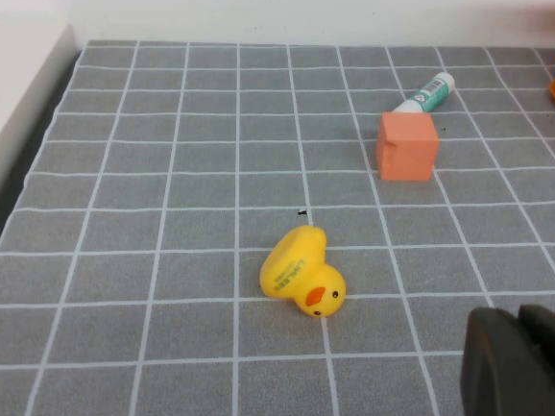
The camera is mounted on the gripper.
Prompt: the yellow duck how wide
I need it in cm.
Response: 4.7cm

